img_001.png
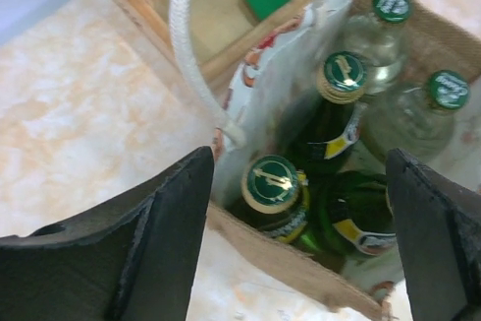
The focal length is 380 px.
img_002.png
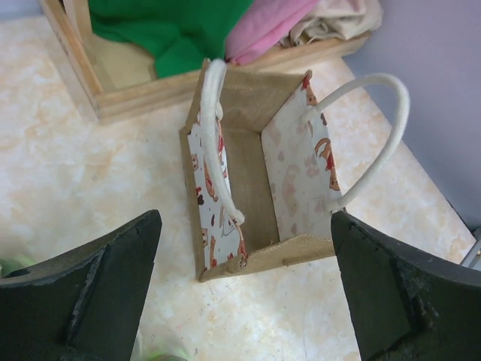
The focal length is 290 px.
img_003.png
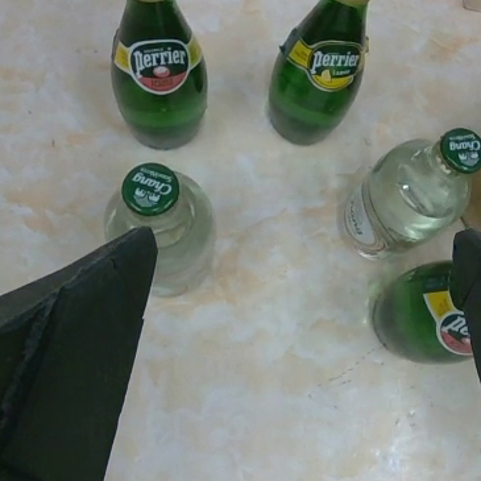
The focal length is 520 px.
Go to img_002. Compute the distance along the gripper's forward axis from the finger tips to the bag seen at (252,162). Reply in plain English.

The bag seen at (252,162) lies ahead of the gripper tips, along the gripper axis, by 23.9 cm.

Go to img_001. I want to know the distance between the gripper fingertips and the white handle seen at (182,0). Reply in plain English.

The straight-line distance between the gripper tips and the white handle seen at (182,0) is 8.6 cm.

